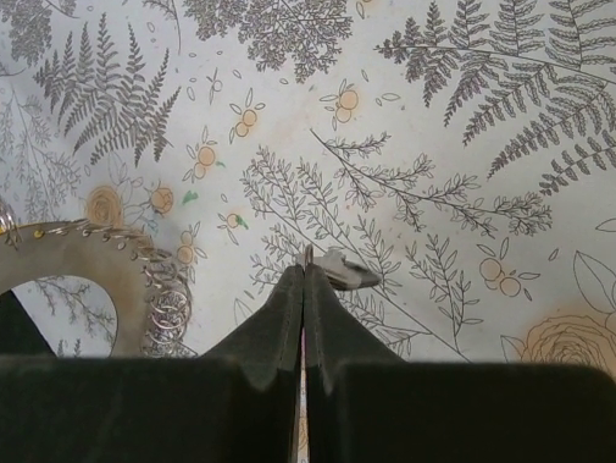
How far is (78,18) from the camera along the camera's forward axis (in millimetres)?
341

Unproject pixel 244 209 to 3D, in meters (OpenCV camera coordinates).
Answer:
(-0.036, -0.012, 0.269)

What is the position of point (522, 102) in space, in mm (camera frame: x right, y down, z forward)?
(90, -54, 198)

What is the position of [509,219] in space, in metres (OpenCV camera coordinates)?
(0.085, -0.005, 0.201)

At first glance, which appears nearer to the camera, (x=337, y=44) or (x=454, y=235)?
(x=454, y=235)

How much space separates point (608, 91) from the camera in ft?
0.600

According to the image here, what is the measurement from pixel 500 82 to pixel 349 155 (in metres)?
0.076

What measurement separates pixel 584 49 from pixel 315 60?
0.404 feet

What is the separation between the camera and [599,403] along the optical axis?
0.032 meters

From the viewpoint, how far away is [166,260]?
0.291 metres

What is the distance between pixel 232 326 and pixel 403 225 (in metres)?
0.116

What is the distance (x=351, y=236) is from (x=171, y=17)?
0.184 meters

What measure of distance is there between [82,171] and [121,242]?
12.5 cm

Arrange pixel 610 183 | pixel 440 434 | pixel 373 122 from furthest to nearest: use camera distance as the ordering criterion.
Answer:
pixel 373 122
pixel 610 183
pixel 440 434

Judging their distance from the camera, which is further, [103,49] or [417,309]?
[103,49]

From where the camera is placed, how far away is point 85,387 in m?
0.033

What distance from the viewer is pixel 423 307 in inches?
8.66

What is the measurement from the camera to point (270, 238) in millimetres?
261

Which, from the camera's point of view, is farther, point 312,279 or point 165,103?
point 165,103

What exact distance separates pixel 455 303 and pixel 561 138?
0.268 ft

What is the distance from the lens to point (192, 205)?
28.8 cm

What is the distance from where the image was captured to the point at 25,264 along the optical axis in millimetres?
208

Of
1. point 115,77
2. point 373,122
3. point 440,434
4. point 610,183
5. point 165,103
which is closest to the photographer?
point 440,434
